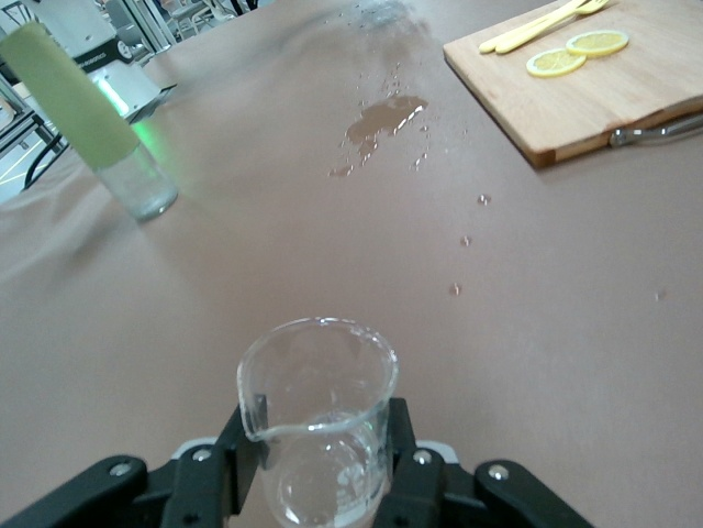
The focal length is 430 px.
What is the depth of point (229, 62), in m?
1.050
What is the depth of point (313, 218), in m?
0.436
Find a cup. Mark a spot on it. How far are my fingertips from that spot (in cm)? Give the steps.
Where the fingertips would meet: at (326, 420), depth ≈ 16.4 cm
Cup: at (315, 380), depth ≈ 17.6 cm
Ahead = object depth − fingertip depth = 17.6 − 16.4 = 1.2 cm
Right of the fingertips ≈ -0.5 cm
Down from the fingertips ≈ -1.2 cm
Total distance = √(ahead² + right² + down²) = √(1.2² + (-0.5)² + (-1.2)²) = 1.8 cm
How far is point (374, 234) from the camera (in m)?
0.384
